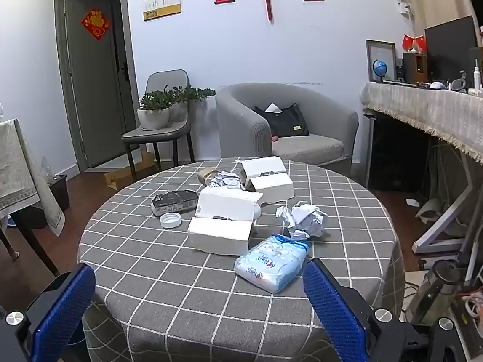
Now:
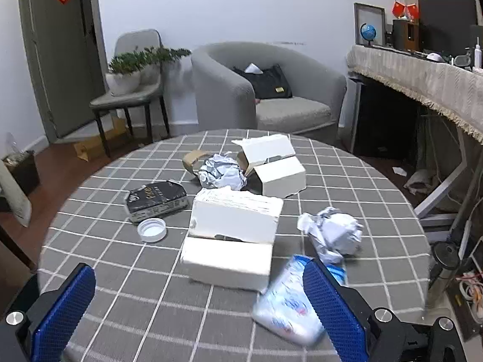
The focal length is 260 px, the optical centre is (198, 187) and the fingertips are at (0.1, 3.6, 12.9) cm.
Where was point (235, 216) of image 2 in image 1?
[227, 203]
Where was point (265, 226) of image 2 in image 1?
[247, 208]
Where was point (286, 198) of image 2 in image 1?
[276, 203]
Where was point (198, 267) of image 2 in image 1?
[198, 236]
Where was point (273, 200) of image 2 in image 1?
[256, 194]
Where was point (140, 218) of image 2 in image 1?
[162, 212]
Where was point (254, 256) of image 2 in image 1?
[238, 229]
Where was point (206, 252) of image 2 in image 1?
[206, 226]
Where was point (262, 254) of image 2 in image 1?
[244, 227]
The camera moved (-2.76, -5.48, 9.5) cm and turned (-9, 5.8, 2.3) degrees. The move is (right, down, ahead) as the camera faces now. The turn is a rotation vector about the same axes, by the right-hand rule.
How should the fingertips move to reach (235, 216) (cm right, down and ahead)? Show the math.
Match in image 1: (227, 203)
Lens distortion: small
Without the rotation = (227, 203) rotated by (9, -5.8, -2.3) degrees = (200, 161)
Parallax in y = 161 - 216 = -55 px
Pixels from centre = 161 - 187 = -26 px
Depth = (focal length * move down - pixels from centre * move ahead) / parallax = (260 * (-5.48) - (-26) * 9.5) / (-55) = (-1424.8 - (-247)) / (-55) = -1177.8 / (-55) = 21.4 cm
Right of the camera = (x - centre x) * depth / focal length = (235 - 198) * 21.4 / 260 = 3.0 cm
Down from the camera = (y - centre y) * depth / focal length = (216 - 187) * 21.4 / 260 = 2.4 cm
Offset = (right, down, depth) - fingertips = (3.0, 2.4, 21.4) - (0.1, 3.6, 12.9) = (2.9, -1.2, 8.5) cm
Between the fingers? no
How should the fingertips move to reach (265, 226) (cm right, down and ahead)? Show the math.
Match in image 1: (247, 208)
Lens distortion: small
Without the rotation = (247, 208) rotated by (9, -5.8, -2.3) degrees = (220, 166)
Parallax in y = 166 - 226 = -60 px
Pixels from centre = 166 - 187 = -21 px
Depth = (focal length * move down - pixels from centre * move ahead) / parallax = (260 * (-5.48) - (-21) * 9.5) / (-60) = (-1424.8 - (-199.5)) / (-60) = -1225.3 / (-60) = 20.4 cm
Right of the camera ≈ 5.4 cm
Down from the camera ≈ 3.1 cm
Offset = (right, down, depth) - fingertips = (5.4, 3.1, 20.4) - (0.1, 3.6, 12.9) = (5.3, -0.5, 7.5) cm
Between the fingers? no
